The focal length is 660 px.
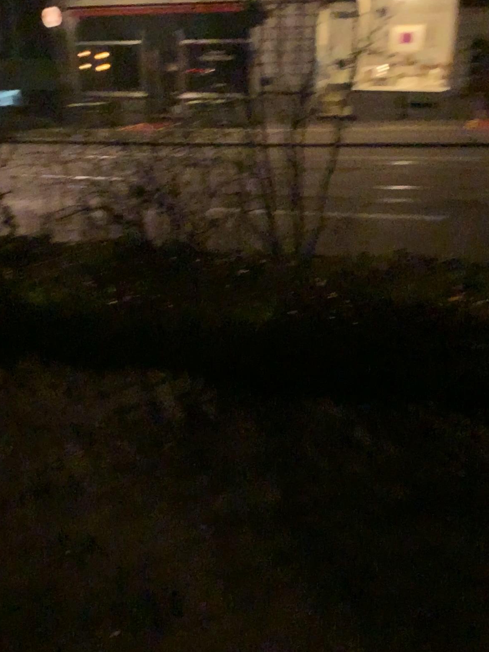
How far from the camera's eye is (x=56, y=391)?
3.51 metres

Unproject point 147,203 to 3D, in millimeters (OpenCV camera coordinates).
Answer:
(-596, -748, 4080)

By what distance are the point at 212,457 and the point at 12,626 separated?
108 centimetres

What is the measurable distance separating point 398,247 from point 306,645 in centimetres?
284

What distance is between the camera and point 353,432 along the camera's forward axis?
9.75 feet

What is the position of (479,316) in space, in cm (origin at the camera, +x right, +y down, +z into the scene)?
(130, -5, 364)

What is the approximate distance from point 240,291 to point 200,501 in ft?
6.09

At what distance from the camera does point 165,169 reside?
13.4 ft

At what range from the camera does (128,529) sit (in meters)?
2.38

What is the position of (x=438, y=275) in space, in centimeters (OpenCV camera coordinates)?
(118, -30, 401)

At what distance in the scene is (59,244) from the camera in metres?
4.47

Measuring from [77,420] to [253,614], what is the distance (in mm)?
1535

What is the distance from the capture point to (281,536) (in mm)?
2317

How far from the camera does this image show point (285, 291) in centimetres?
416

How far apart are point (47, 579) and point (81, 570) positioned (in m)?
0.11

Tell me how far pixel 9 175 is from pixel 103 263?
2.68 ft

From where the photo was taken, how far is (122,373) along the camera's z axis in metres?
3.71

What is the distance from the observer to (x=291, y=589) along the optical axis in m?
2.06
